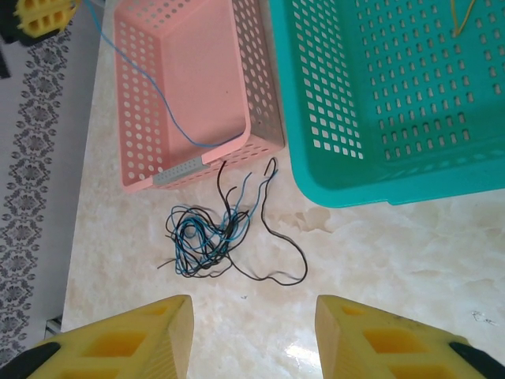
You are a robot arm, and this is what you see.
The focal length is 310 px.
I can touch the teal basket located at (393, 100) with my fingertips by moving 133 mm right, 24 mm up and 231 mm forward.
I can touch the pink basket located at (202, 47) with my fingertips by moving 72 mm left, 67 mm up and 431 mm forward.
